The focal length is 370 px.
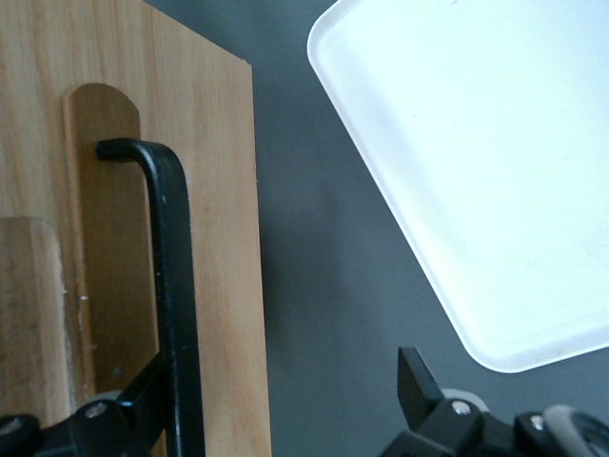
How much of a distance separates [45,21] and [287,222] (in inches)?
11.92

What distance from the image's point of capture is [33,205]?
0.414ft

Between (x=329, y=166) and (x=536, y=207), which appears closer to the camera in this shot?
(x=536, y=207)

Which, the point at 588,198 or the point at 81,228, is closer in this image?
the point at 81,228

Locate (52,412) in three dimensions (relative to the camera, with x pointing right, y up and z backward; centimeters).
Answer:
(-8.8, -6.3, -12.5)

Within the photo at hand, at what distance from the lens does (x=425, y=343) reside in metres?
0.36

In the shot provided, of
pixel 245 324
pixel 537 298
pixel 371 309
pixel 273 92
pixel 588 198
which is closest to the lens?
pixel 245 324

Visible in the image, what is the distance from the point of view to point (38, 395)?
0.405 ft

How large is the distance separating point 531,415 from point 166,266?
0.11m

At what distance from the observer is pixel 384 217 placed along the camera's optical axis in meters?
0.37

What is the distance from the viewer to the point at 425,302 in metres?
0.36

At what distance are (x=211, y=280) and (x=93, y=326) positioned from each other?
67mm

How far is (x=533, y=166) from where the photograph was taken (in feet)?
1.01

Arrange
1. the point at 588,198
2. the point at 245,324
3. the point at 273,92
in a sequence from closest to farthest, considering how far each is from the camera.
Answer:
the point at 245,324
the point at 588,198
the point at 273,92

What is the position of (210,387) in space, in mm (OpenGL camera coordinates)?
(-49, -80, -183)

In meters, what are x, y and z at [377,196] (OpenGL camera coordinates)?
(0.069, 0.033, -0.371)

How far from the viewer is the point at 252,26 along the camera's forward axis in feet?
1.36

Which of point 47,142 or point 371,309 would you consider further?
point 371,309

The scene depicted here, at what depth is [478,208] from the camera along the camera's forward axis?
331 mm

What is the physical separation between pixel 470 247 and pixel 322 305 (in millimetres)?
168

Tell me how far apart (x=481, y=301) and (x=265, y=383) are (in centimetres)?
21.8

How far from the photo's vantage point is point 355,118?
37.2 centimetres

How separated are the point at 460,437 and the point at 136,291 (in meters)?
0.13
